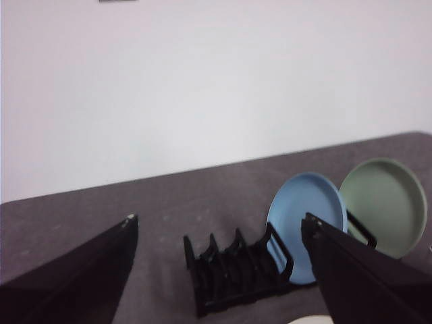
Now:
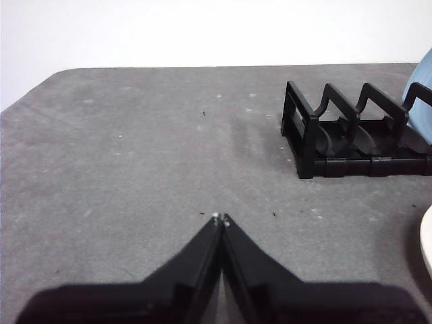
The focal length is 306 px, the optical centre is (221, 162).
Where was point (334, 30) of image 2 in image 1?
[225, 140]
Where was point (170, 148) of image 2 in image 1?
hidden
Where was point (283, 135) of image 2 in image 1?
[187, 269]
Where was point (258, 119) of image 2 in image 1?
[170, 251]
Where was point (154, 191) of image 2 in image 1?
out of view
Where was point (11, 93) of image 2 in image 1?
out of view
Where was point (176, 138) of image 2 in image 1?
hidden
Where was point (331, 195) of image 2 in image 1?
out of view
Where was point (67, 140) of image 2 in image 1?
hidden
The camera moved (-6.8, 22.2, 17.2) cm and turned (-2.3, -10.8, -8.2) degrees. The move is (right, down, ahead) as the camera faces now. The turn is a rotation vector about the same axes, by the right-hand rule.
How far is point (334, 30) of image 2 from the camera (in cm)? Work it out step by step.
Match in image 1: (225, 140)
Lens distortion: small
Without the rotation = (225, 140) rotated by (2.3, 10.8, 8.2) degrees = (288, 132)
Parallax in y = 132 - 30 = 102 px
Pixels from centre = 132 - 162 = -30 px
Depth = (focal length * move down - pixels from centre * move ahead) / parallax = (306 * 22.2 - (-30) * 17.2) / 102 = (6793.2 - (-516)) / 102 = 7309.2 / 102 = 71.7 cm
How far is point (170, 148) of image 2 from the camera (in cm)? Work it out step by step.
Match in image 1: hidden, so can't triangulate
Depth by eye ≈ 41.5 cm
